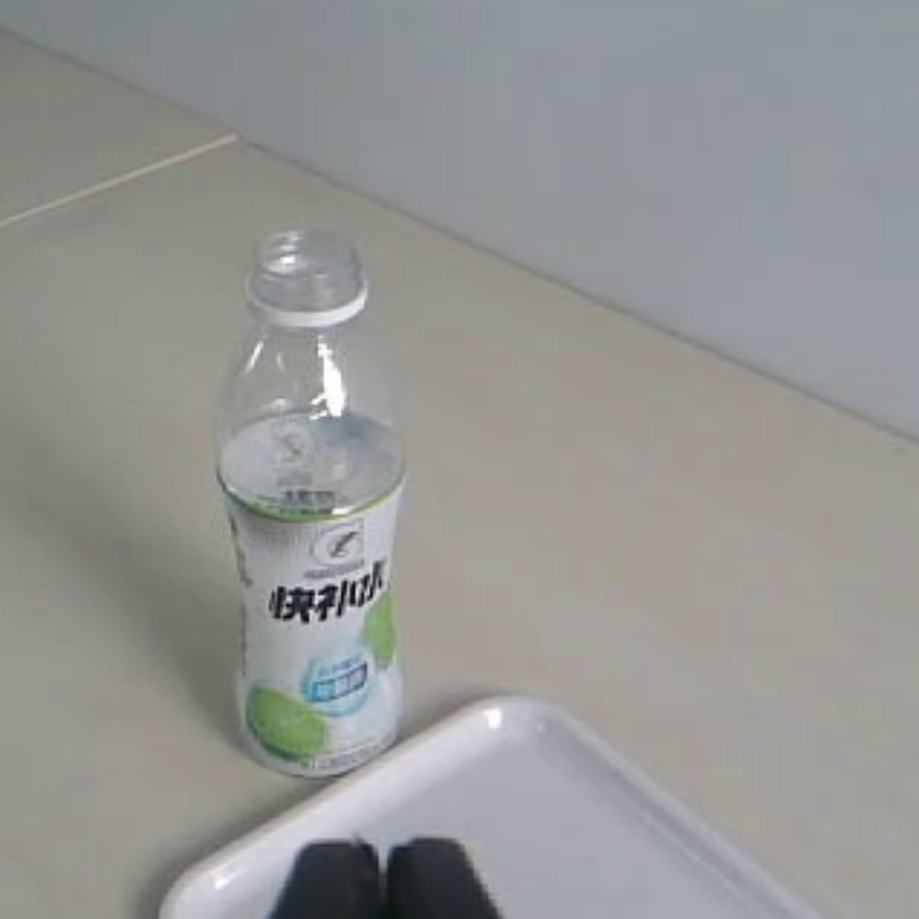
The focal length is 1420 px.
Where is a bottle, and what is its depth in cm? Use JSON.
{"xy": [310, 455], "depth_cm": 44.9}
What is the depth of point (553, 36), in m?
0.784
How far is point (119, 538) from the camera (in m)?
0.691
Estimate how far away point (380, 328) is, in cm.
83.3
